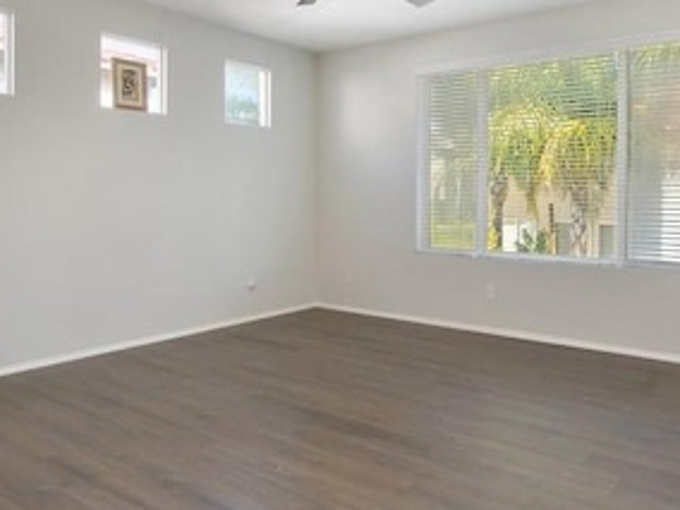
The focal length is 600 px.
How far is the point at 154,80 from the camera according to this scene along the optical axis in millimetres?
5074

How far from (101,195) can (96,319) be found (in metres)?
0.98

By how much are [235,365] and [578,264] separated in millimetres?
2847

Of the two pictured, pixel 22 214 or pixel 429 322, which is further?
pixel 429 322

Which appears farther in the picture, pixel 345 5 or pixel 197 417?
pixel 345 5

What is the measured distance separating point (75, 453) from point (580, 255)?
3899mm

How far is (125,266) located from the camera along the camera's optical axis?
16.5 feet

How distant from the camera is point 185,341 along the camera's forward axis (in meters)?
5.26

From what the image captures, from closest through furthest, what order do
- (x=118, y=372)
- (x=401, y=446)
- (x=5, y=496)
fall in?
(x=5, y=496) < (x=401, y=446) < (x=118, y=372)

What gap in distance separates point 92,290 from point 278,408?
80.4 inches

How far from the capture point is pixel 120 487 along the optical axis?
8.95ft

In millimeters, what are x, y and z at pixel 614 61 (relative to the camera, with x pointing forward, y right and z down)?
(4606, 2179, -1552)

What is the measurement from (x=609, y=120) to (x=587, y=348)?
1841 mm

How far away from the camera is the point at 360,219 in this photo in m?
6.42

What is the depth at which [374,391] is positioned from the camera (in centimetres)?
398

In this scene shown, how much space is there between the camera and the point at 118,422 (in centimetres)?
346

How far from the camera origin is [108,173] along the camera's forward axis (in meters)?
4.83

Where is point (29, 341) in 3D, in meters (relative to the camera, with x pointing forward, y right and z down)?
(4.48, -2.22, 0.59)

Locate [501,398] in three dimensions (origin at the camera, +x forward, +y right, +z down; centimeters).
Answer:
(382, 101, 87)

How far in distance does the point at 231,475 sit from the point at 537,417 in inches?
68.5

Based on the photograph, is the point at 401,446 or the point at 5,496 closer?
the point at 5,496

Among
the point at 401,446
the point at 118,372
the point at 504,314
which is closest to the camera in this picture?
the point at 401,446

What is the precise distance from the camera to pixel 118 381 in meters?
4.15
